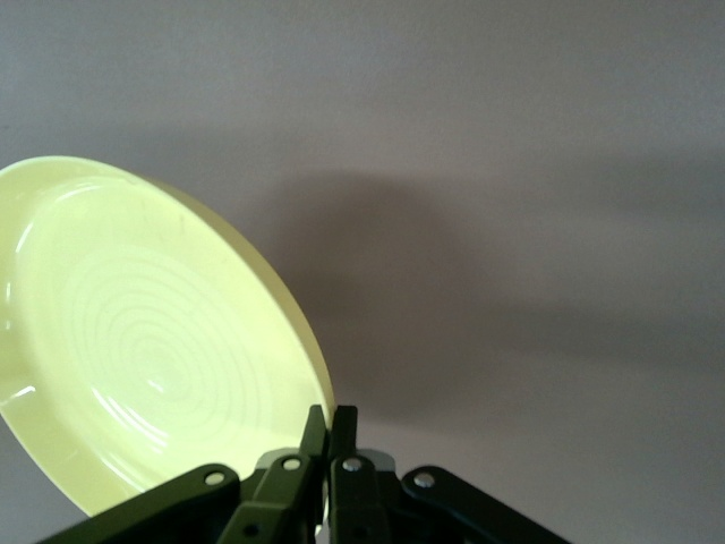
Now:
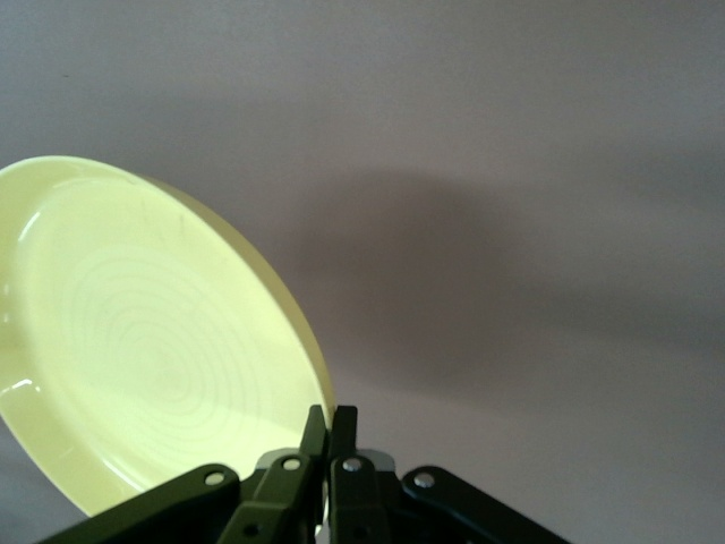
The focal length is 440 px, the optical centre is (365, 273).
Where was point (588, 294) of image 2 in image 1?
[609, 344]
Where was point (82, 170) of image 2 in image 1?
moved
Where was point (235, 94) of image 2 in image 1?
[193, 138]
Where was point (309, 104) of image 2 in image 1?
[277, 146]
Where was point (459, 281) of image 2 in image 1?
[459, 336]
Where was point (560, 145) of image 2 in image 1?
[565, 179]
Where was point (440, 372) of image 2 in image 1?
[443, 438]
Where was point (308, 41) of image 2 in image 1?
[272, 76]
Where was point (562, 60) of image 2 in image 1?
[562, 84]
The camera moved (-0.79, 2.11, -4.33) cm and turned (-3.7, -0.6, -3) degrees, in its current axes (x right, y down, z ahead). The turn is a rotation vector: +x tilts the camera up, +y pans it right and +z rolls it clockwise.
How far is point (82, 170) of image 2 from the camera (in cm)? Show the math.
Match in image 1: it moved, so can't triangulate
Depth by eye ≈ 15.3 cm
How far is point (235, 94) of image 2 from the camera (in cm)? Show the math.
Match in image 1: (193, 138)
Lens distortion: small
Without the rotation = (193, 138) rotated by (3.7, 0.6, 3) degrees = (203, 98)
Disparity in x = 203 − 235 = -32 px
Pixels from centre = 203 − 365 = -162 px
Depth = (focal length × move right − pixels from centre × move ahead) ÷ disparity = (440 × (-0.79) − (-162) × (-4.33)) ÷ (-32) = (-347.6 − 701.46) ÷ (-32) = -1049.06 ÷ (-32) = 32.8 cm
